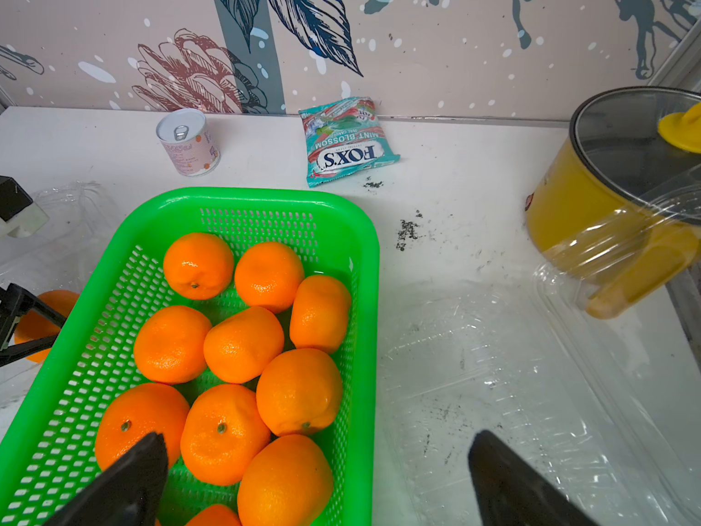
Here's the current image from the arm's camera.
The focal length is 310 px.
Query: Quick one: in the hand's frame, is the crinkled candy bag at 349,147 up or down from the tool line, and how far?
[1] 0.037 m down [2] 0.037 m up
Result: [2]
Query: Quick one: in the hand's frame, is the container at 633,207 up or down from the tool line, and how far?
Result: 0.019 m up.
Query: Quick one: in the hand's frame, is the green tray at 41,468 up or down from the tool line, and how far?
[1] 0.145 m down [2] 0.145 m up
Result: [1]
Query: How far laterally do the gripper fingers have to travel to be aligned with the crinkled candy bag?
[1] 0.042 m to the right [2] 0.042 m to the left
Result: [1]
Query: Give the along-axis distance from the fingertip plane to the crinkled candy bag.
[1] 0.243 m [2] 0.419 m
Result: [2]
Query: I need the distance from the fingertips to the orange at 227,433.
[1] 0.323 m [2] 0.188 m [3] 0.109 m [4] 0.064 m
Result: [2]
